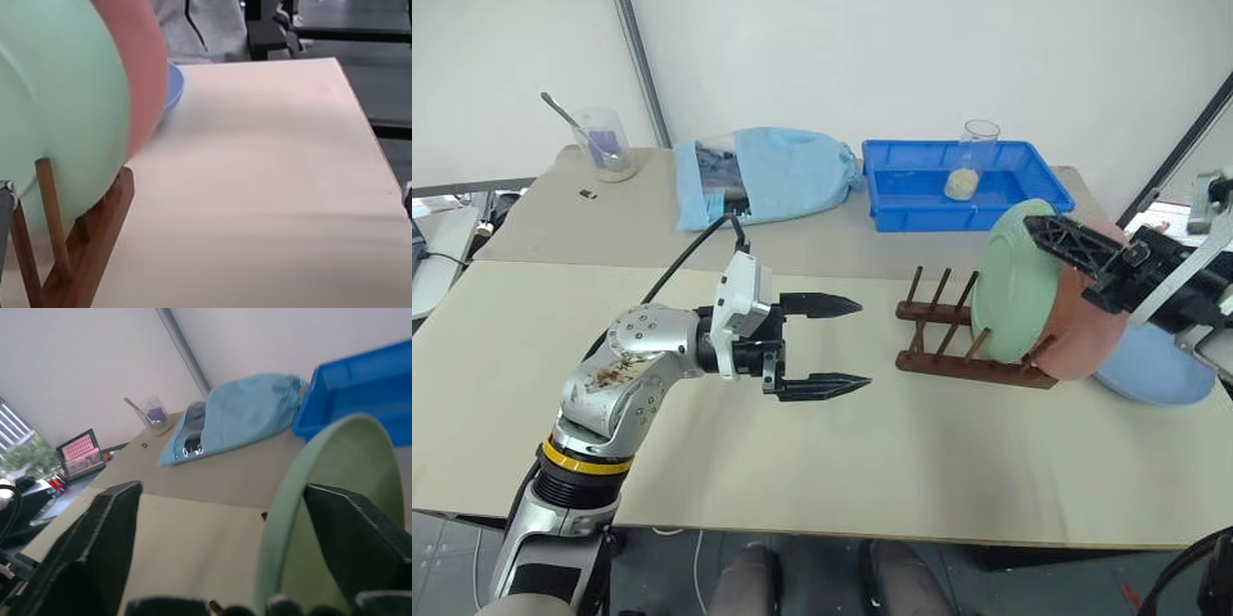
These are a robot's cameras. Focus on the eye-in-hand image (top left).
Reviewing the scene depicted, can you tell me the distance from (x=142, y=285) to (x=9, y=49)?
6.29 inches

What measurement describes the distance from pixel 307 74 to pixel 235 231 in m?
0.284

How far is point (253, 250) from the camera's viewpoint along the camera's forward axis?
374 mm

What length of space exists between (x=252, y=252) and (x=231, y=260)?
0.61 inches

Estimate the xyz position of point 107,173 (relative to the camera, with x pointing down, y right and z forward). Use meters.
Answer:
(0.011, -0.053, 0.315)

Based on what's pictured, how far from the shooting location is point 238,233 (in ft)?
1.285

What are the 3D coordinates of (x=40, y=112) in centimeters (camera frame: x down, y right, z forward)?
(-2.0, -8.1, 28.4)

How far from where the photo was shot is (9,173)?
305 millimetres

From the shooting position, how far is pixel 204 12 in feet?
3.687

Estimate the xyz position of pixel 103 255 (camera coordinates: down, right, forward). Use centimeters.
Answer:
(6.4, -6.5, 36.5)

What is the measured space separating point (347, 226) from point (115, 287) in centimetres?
15.5

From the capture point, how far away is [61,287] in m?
0.325

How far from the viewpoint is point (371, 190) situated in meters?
0.427

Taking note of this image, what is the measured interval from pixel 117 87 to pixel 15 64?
5.1 cm

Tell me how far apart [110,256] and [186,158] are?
0.434 feet

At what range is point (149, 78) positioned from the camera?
0.367 m

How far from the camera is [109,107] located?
29.3 centimetres

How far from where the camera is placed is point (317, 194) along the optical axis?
0.427 meters
